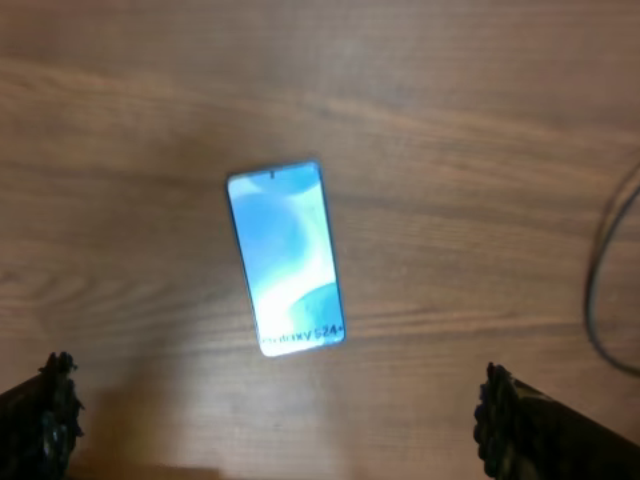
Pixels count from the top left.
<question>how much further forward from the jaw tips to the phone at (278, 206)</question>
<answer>9.6 inches</answer>
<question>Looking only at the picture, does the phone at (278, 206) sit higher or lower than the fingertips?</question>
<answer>higher</answer>
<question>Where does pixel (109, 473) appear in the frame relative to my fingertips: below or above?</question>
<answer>below</answer>
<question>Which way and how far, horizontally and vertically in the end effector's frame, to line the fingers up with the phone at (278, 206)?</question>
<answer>left 0.2 inches; down 2.1 inches</answer>
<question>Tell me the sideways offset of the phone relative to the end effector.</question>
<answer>left 0.2 inches</answer>
